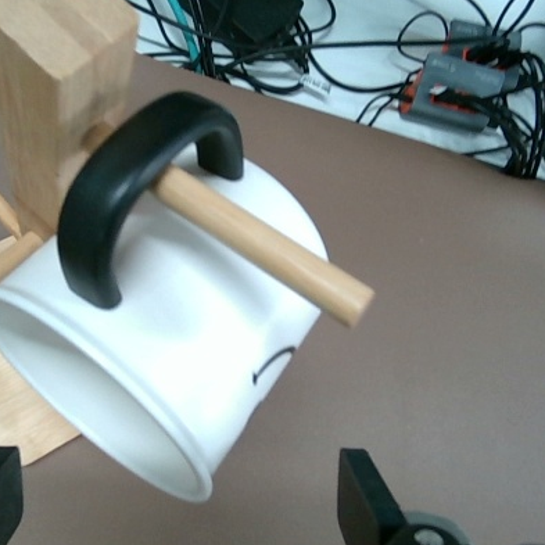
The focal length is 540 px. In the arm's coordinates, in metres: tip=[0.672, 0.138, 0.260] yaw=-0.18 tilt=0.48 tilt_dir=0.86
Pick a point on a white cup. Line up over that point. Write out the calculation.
White cup: pixel (161, 376)
Where the gripper would land: (173, 476)
Offset right in the image ~ -0.012 m
Offset up in the image ~ 0.025 m
Image right, in the arm's axes = (cos(yaw), sin(yaw)) = (cos(-0.18), sin(-0.18)) = (0.984, -0.179)
Image up, in the arm's axes = (-sin(yaw), cos(yaw)) = (0.179, 0.984)
Move = offset right * image right + offset up * image up = -0.012 * (0.984, -0.179) + 0.025 * (0.179, 0.984) = (-0.007, 0.027) m
Target = tip + move = (0.672, 0.138) + (-0.007, 0.027) = (0.665, 0.165) m
Length of the move = sqrt((-0.007)**2 + 0.027**2) = 0.028 m
Lined up before the move (within 0.02 m)? 0.028 >= 0.02, so no
